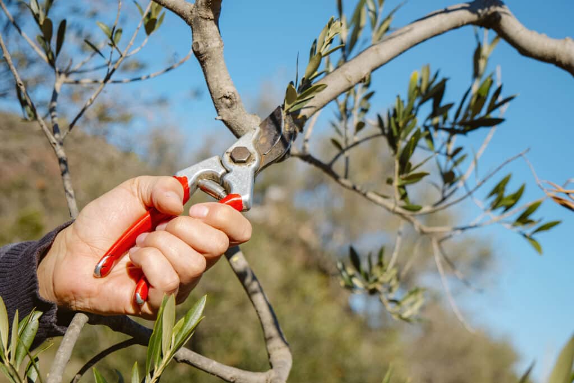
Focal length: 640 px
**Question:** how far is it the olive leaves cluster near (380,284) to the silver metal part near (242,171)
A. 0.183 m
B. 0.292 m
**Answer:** B.

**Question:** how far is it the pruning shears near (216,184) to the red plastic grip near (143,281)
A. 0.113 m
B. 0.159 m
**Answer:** A.

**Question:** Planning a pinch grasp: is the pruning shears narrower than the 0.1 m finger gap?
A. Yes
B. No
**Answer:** A.

